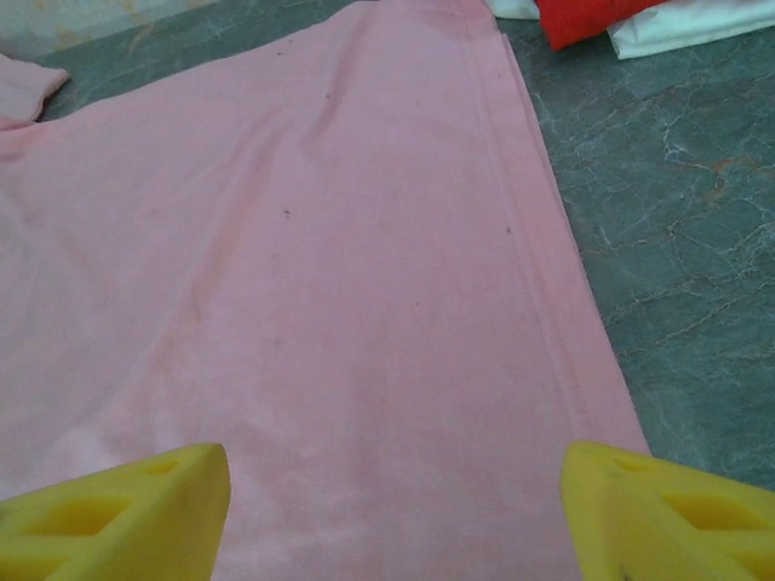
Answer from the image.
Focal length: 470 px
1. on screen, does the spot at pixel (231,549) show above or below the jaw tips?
Below
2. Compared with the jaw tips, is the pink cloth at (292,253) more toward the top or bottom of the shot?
Top
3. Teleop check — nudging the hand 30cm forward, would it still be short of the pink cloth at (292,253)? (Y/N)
N
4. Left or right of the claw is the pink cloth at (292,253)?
Left
